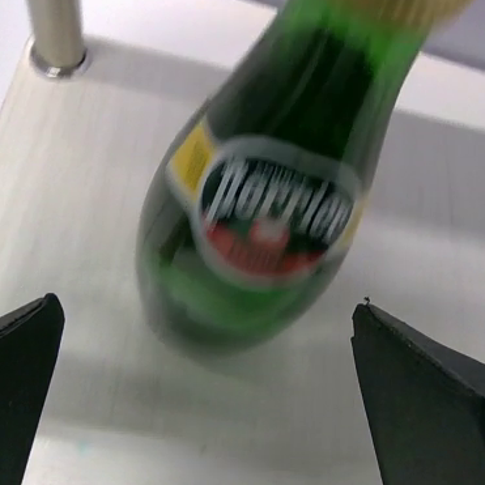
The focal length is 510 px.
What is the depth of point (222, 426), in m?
0.212
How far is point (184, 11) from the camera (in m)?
0.383
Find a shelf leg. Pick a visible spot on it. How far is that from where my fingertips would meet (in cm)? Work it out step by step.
Where the fingertips would meet: at (205, 313), depth ≈ 14.9 cm
Shelf leg: at (54, 3), depth ≈ 22.7 cm
Forward = object depth − fingertip depth = 22.7 − 14.9 = 7.8 cm
Right of the fingertips ≈ -7.1 cm
Down from the fingertips ≈ -12.9 cm
Distance = √(forward² + right² + down²) = √(7.8² + (-7.1)² + (-12.9)²) = 16.7 cm
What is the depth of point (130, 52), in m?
0.278
